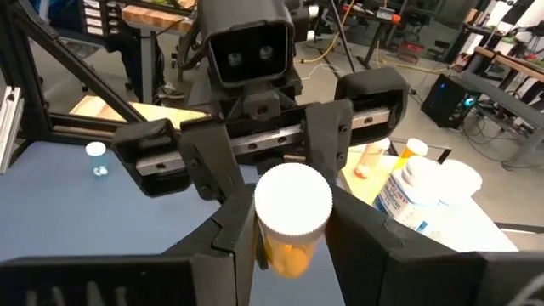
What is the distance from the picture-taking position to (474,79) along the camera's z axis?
9.763ft

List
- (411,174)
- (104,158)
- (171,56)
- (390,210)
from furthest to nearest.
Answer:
(171,56) → (104,158) → (390,210) → (411,174)

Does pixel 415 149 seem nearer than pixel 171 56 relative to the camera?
Yes

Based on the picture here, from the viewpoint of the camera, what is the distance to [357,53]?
4.525 metres

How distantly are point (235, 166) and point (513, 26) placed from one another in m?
4.151

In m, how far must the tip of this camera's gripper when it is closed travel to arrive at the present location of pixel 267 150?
0.083

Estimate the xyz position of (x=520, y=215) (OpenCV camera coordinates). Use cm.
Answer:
(187.2, 48.2, 204.2)

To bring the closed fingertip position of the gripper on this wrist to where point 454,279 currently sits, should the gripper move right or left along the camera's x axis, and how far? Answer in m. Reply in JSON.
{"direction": "right", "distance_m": 0.018}

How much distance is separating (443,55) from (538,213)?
335.7cm

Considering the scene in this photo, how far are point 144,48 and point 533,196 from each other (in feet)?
10.264

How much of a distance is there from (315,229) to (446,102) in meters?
3.585

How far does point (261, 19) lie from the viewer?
0.138 metres

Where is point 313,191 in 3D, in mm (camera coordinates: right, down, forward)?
(14, 13, 91)

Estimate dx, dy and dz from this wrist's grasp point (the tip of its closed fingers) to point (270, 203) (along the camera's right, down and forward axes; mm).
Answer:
(-10, -2, -20)

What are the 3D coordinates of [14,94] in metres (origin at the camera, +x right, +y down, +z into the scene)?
(-0.426, -0.094, 0.455)

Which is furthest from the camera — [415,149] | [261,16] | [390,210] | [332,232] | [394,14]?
[394,14]

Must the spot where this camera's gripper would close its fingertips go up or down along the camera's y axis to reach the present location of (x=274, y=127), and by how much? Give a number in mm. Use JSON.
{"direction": "up", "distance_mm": 34}

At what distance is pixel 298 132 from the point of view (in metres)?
0.182

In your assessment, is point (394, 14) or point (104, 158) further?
point (394, 14)

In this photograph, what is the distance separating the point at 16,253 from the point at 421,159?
0.501 m

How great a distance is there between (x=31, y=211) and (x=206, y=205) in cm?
25.1

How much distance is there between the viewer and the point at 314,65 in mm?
3944

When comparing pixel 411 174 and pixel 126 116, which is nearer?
pixel 411 174

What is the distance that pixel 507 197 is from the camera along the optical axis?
7.252 feet

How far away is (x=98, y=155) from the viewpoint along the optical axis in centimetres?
44.3

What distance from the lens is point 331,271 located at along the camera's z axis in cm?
42.3

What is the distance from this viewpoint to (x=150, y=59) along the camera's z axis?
147.9 cm
